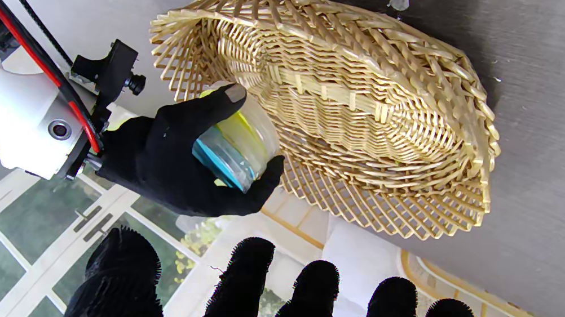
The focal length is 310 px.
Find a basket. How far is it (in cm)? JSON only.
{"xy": [370, 94], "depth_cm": 25.2}
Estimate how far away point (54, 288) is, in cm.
59.2
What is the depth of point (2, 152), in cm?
21.0
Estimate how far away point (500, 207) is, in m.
0.290
